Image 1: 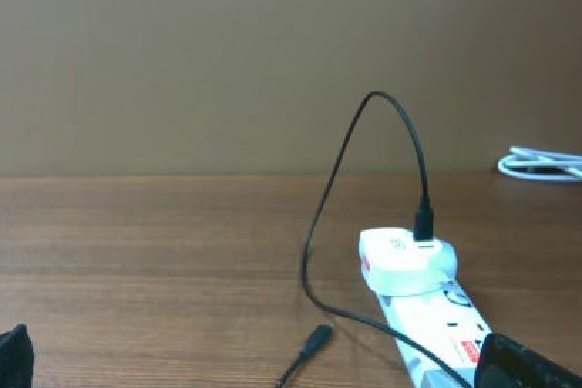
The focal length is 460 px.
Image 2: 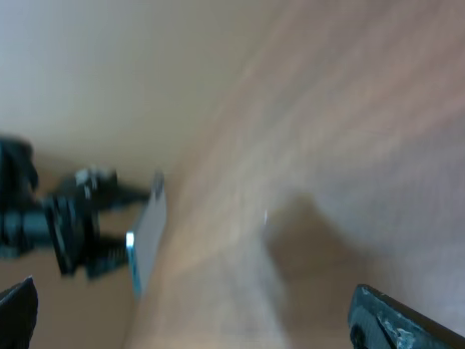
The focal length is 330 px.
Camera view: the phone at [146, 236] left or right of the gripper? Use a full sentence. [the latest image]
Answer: To bring the tool in line with the phone at [146, 236], nudge it left.
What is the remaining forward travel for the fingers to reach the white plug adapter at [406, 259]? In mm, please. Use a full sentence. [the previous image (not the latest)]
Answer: The fingertips would draw level with the white plug adapter at [406, 259] after a forward move of 219 millimetres.
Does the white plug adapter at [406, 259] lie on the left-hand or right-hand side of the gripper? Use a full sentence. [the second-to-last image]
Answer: The side of the gripper that the white plug adapter at [406, 259] is on is the right.
